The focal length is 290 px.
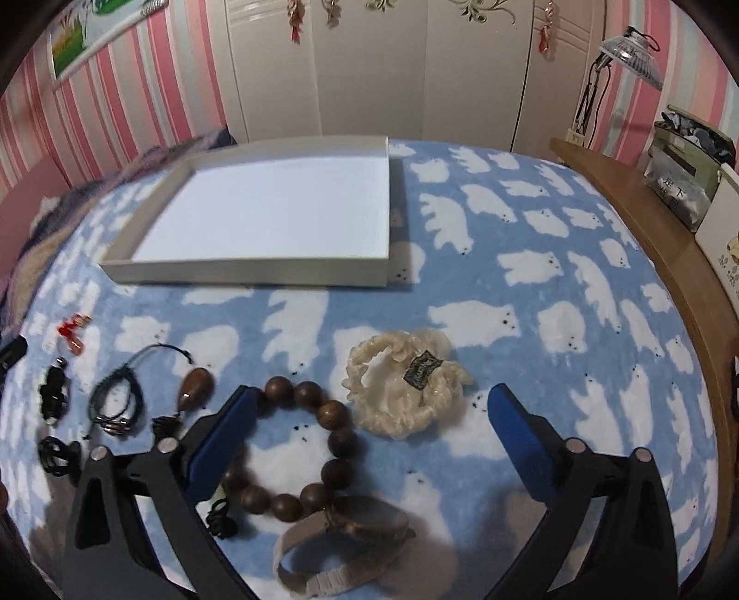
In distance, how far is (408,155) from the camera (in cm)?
37.3

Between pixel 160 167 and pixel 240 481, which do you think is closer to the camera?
pixel 240 481

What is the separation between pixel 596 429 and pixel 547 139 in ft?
4.263

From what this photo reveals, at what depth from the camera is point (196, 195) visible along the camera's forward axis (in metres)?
0.327

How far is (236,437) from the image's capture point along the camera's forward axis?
0.284 ft

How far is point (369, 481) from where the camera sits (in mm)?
146

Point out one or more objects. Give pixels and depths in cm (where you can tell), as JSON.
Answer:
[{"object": "beige band", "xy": [324, 554]}, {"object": "lamp", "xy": [633, 51]}, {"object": "wooden bead bracelet", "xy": [324, 416]}, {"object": "wooden bench", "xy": [647, 222]}, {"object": "white box", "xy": [250, 273], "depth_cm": 22.0}, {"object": "cream scrunchie", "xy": [407, 393], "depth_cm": 16.7}]

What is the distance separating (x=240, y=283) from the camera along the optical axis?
0.235m

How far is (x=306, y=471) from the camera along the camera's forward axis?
0.488ft

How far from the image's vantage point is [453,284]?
235mm

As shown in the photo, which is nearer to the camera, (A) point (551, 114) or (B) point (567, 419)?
(B) point (567, 419)

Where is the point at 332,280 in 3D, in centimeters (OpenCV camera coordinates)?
(-3.0, -1.8, 22.5)

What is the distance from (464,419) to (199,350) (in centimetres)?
20.4

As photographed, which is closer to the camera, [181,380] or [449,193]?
[181,380]

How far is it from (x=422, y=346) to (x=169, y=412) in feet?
0.643

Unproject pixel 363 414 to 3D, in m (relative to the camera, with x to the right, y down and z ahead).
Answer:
(-0.004, 0.066, 0.160)

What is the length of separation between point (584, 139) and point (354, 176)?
1034mm

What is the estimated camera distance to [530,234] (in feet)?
0.892
